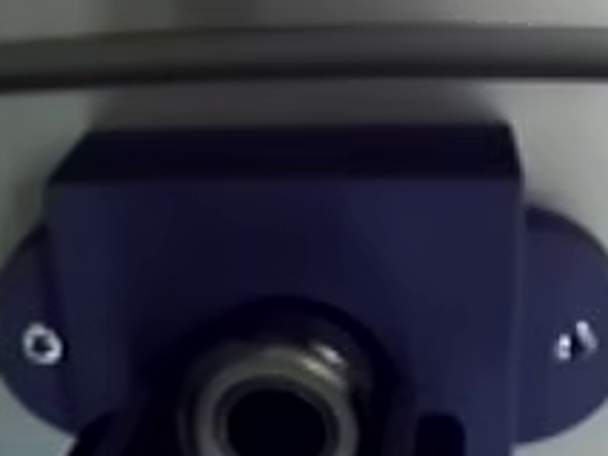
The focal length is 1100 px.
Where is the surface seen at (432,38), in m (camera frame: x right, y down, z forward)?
(0.021, -0.032, 0.184)

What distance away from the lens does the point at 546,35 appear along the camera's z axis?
0.182 meters

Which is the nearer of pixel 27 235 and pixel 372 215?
pixel 372 215

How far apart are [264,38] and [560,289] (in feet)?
0.221

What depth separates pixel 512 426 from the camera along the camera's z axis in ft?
0.591

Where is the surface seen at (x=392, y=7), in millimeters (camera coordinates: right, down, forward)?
(14, -36, 178)

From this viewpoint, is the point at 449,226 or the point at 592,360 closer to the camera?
the point at 449,226

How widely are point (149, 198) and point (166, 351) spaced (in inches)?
1.04

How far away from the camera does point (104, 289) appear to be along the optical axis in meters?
0.177

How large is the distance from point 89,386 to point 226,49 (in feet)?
0.203

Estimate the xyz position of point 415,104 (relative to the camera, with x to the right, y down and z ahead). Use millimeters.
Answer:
(19, -21, 184)

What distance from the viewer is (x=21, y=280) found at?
0.197m

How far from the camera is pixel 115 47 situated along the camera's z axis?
0.190 m

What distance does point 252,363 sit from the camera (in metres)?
0.169

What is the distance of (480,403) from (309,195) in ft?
0.148

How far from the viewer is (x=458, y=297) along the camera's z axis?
17.1cm

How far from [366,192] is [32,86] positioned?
0.067 meters

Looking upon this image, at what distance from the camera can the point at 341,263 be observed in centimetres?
17.2

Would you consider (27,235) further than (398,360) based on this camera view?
Yes

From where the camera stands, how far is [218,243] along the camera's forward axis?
0.172 meters
